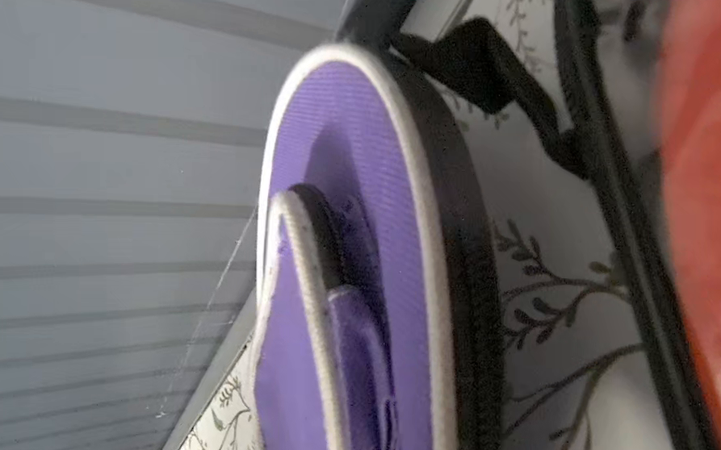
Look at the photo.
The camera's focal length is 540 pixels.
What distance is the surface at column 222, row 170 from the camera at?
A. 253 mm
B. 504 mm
A
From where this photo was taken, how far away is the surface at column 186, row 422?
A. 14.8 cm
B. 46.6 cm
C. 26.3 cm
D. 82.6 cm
B
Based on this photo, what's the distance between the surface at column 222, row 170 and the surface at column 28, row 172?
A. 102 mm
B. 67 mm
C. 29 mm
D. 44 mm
B
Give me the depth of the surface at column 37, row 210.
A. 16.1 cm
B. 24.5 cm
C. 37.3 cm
B
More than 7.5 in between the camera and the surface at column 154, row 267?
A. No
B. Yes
B
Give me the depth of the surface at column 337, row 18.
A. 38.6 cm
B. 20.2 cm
B
